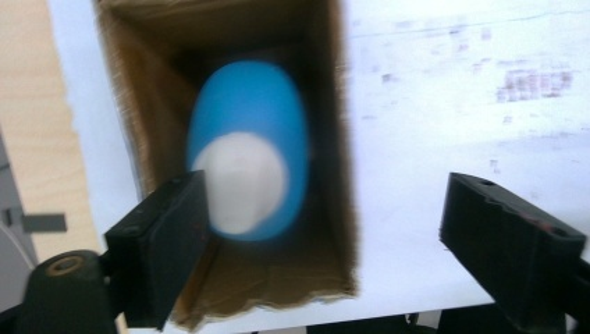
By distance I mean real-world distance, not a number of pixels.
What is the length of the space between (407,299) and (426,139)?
0.191m

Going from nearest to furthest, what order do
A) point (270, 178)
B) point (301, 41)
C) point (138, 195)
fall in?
point (270, 178) < point (301, 41) < point (138, 195)

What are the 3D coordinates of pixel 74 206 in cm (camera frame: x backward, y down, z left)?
(-30.7, 4.0, 22.7)

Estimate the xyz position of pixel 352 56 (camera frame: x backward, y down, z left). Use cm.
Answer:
(-29.2, -10.8, -5.6)

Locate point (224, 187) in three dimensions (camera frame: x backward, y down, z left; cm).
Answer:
(-12.1, 0.8, 2.8)

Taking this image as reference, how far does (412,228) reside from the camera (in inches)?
12.91

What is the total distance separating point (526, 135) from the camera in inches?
12.51

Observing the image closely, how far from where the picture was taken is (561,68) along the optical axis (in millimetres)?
306

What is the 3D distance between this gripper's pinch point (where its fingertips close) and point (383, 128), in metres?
0.214

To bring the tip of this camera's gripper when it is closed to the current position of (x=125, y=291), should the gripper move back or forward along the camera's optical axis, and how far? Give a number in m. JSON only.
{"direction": "back", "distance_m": 0.045}

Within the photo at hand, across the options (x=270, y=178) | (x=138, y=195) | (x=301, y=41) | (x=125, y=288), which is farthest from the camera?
(x=138, y=195)

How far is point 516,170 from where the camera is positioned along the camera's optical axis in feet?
1.060

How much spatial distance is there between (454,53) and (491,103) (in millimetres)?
67

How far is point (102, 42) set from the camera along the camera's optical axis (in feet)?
0.877

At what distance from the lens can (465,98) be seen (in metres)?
0.307

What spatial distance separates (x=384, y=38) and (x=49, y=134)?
1.099ft

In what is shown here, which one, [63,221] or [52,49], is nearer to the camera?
[52,49]

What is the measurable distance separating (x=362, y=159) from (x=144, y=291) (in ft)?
0.872

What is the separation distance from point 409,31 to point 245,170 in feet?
0.807

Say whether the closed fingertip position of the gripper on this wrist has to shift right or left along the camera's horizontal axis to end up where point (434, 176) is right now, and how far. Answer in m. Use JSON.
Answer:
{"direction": "right", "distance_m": 0.138}

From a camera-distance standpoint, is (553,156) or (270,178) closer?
(270,178)

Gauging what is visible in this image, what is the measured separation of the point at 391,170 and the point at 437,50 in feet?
0.413

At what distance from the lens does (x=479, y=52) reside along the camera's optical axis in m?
0.298

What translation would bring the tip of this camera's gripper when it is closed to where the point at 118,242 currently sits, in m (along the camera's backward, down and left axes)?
(0.049, 0.009, 0.048)

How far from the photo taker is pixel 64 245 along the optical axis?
31.8cm

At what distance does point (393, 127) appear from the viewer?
1.007ft

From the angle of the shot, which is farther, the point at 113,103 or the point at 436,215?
the point at 436,215
